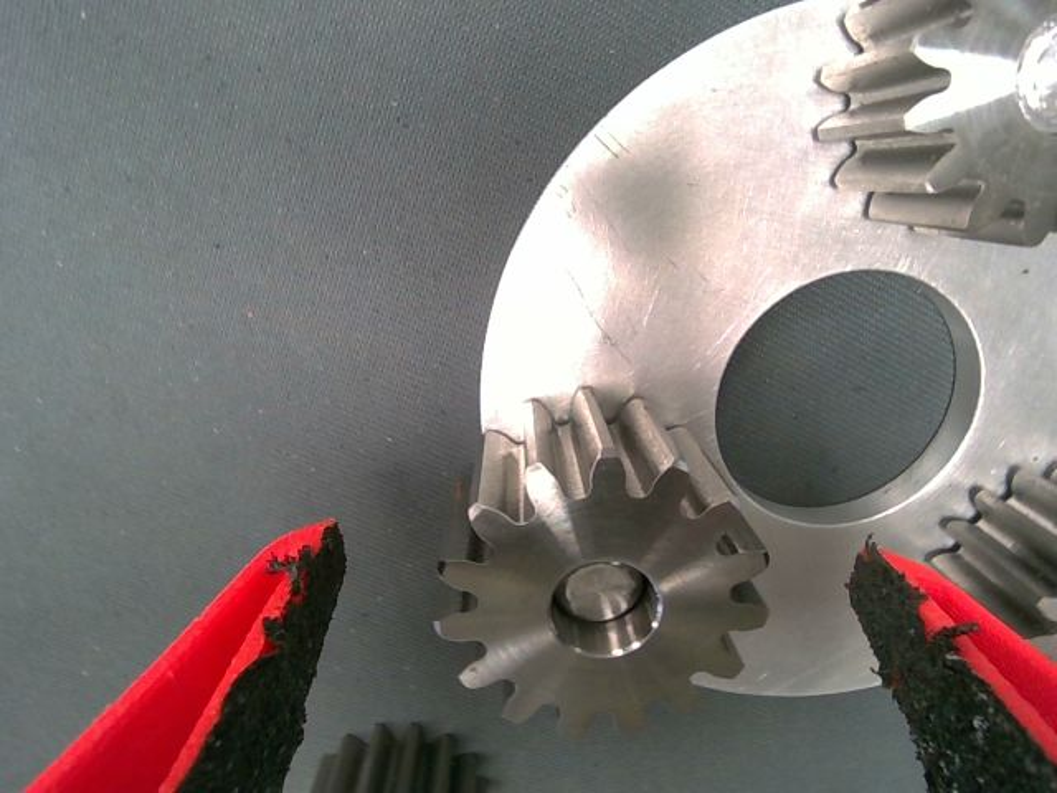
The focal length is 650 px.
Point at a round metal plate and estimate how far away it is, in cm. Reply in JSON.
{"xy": [696, 207], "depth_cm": 11.0}
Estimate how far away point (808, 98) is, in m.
0.104
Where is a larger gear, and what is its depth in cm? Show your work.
Pixel: (611, 587)
Endpoints: (493, 433), (670, 702)
Size in pixels = √((670 − 493)² + (702 − 433)²) = 322 px
True size ≈ 5.4 cm
Distance from the camera = focal length × true size ÷ size in pixels = 650 × 5.4 ÷ 322 = 10.9 cm
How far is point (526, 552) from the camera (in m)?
0.094
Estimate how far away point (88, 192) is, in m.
0.111
